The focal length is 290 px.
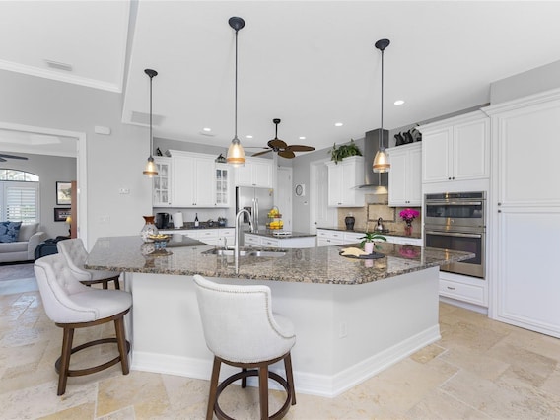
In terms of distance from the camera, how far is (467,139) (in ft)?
10.9

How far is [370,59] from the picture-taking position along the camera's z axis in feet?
8.40

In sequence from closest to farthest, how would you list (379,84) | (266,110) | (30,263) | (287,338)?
(287,338) → (379,84) → (266,110) → (30,263)

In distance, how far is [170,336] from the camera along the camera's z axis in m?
2.12

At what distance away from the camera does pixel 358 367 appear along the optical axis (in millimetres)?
2014

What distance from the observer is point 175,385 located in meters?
1.97

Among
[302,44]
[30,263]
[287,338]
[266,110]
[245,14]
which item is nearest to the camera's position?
[287,338]

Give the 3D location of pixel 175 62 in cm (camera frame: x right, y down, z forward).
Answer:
(-96, -136, 265)

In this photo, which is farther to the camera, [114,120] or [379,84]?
[114,120]

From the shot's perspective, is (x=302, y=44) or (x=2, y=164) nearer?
(x=302, y=44)

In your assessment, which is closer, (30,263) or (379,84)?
(379,84)

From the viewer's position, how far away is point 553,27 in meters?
2.16

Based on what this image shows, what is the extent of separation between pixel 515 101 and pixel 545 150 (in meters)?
0.57

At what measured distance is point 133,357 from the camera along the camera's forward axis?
2.17m

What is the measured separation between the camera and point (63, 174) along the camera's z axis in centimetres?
772

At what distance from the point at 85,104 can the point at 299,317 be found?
14.1 ft

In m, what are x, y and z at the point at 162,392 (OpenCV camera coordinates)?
(-0.78, 1.21, 1.90)

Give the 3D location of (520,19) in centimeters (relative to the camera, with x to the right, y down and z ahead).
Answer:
(174, -138, 204)

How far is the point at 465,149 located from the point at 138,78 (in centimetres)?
373

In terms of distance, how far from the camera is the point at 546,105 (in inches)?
104

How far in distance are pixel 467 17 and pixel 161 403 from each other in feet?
10.9

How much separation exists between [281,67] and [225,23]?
2.50 feet

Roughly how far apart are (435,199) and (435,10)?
230 centimetres
